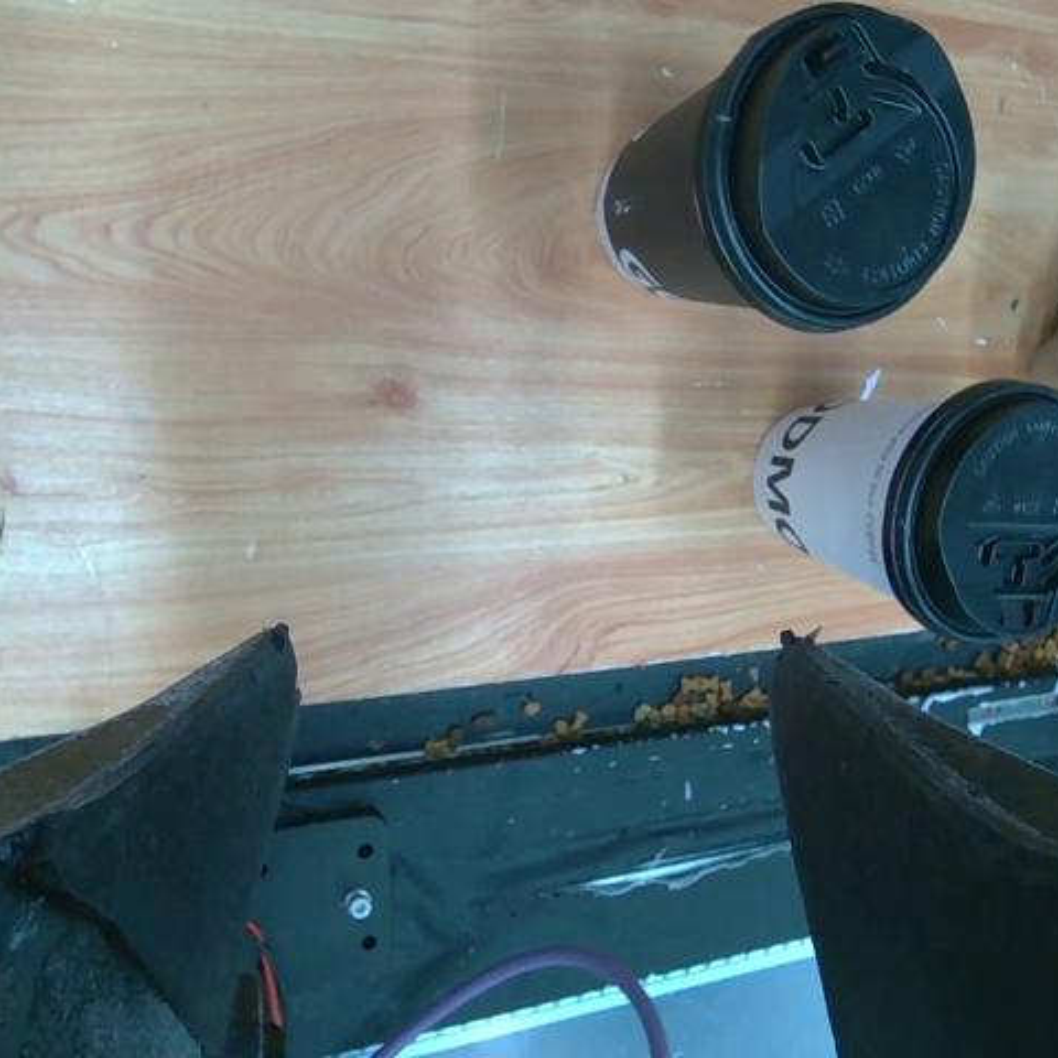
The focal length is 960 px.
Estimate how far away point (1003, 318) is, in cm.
44.3
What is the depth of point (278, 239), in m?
0.326
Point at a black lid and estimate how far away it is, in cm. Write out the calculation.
Pixel: (1001, 494)
Endpoints: (987, 639), (1015, 383)
Size in the image = sqrt((1015 - 987)**2 + (639 - 383)**2) = 258 px
Actual size ~ 8.4 cm
Depth = focal length * actual size / size in the image = 960 * 8.4 / 258 = 31.3 cm
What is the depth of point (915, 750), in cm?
9.7
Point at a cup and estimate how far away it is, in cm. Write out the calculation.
Pixel: (781, 199)
Endpoints: (713, 81), (905, 303)
Size in the image = sqrt((905 - 713)**2 + (303 - 81)**2) = 294 px
Actual size ~ 8.4 cm
Depth = focal length * actual size / size in the image = 960 * 8.4 / 294 = 27.4 cm
